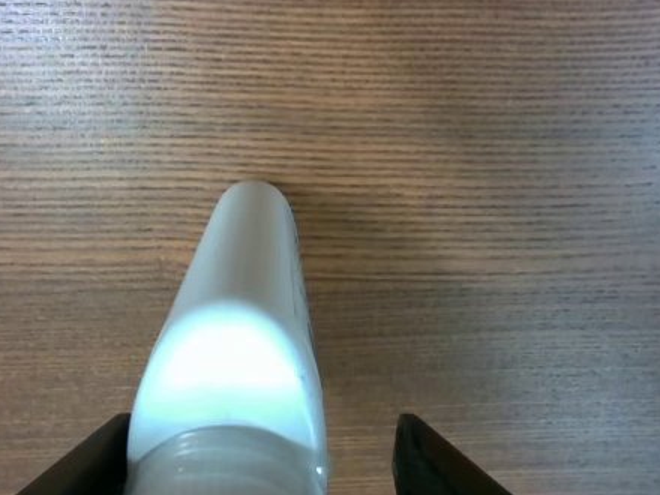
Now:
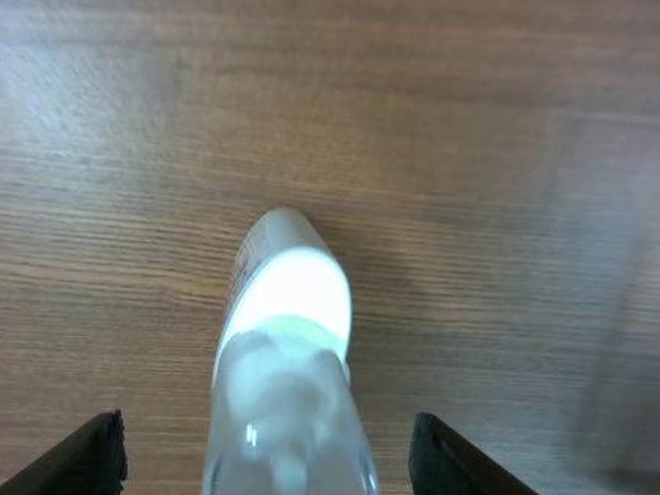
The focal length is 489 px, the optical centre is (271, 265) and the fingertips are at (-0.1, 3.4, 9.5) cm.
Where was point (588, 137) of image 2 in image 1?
out of view
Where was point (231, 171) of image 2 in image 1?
[234, 93]
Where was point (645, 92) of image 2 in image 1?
out of view
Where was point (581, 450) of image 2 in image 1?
out of view
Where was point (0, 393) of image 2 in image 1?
out of view
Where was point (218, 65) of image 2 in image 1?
out of view
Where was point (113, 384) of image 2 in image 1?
[118, 384]
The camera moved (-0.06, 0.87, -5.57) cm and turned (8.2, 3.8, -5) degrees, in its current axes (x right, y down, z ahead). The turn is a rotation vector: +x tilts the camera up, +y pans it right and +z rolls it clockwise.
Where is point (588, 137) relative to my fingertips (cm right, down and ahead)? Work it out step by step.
Match in image 1: out of view, so can't triangulate
Estimated depth ≈ 20.7 cm
Right of the camera ≈ 13.6 cm
Down from the camera ≈ -5.5 cm
From the fingertips = (right, down, depth) - fingertips = (13.6, -5.5, 20.7) - (-0.1, 3.4, 9.5) = (13.7, -8.9, 11.2) cm
Between the fingers? no
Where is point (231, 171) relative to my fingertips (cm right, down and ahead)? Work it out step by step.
Match in image 1: (234, 93)
Lens distortion: small
Without the rotation = (234, 93) rotated by (-8.2, -3.8, 5) degrees = (215, 164)
Parallax in x = 215 - 231 = -16 px
Pixels from centre = 215 - 271 = -56 px
Depth = (focal length · move right - pixels from centre · move ahead) / parallax = (489 · (-0.06) - (-56) · (-5.57)) / (-16) = (-29.34 - 311.92) / (-16) = -341.26 / (-16) = 21.3 cm
Right of the camera = (x - centre x) · depth / focal length = (231 - 271) · 21.3 / 489 = -1.7 cm
Down from the camera = (y - centre y) · depth / focal length = (171 - 265) · 21.3 / 489 = -4.1 cm
From the fingertips = (right, down, depth) - fingertips = (-1.7, -4.1, 21.3) - (-0.1, 3.4, 9.5) = (-1.6, -7.5, 11.8) cm
Between the fingers? no
